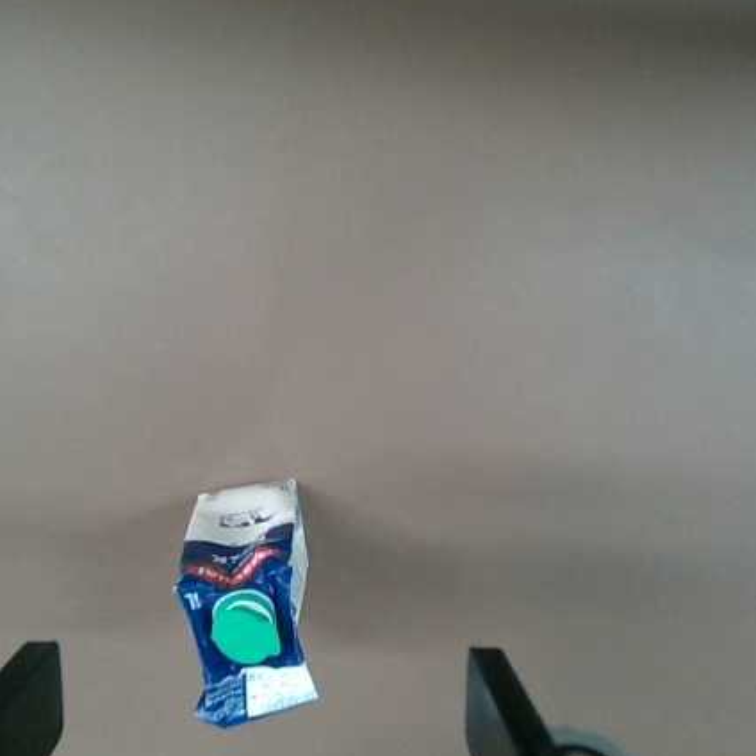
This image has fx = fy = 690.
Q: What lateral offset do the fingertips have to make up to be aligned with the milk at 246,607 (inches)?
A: 0.8 in to the left
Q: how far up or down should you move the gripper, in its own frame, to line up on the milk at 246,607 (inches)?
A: 2.2 in down
